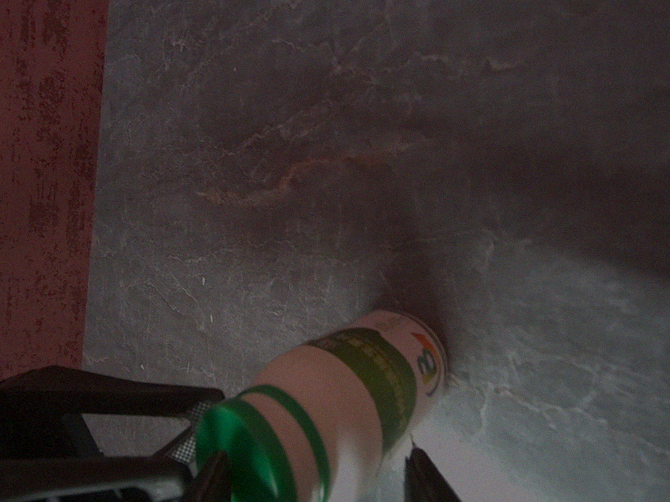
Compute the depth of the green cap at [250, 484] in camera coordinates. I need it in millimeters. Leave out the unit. 89
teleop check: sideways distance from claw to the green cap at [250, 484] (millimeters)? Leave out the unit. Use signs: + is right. -15
